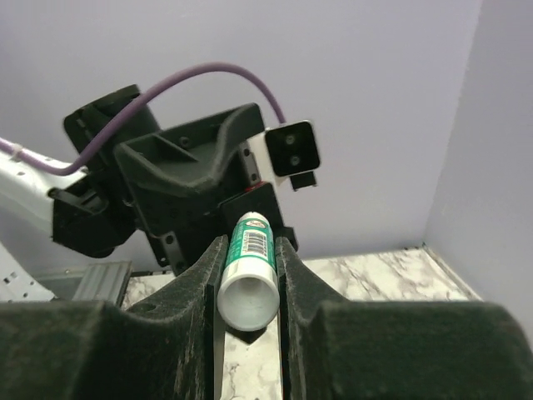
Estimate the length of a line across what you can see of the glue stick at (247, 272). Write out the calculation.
True size ≈ 1.7 cm
Edges: (223, 272), (276, 272)
Size in the image = 276 - 223 = 53 px
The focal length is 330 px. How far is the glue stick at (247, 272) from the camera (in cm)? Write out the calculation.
Depth = focal length × true size / size in the image = 330 × 1.7 / 53 = 10.6 cm
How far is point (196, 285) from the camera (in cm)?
9.1
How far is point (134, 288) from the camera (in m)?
0.69
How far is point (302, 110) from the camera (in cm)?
65.9
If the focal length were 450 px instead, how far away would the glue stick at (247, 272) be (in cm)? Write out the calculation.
Depth = focal length × true size / size in the image = 450 × 1.7 / 53 = 14.4 cm
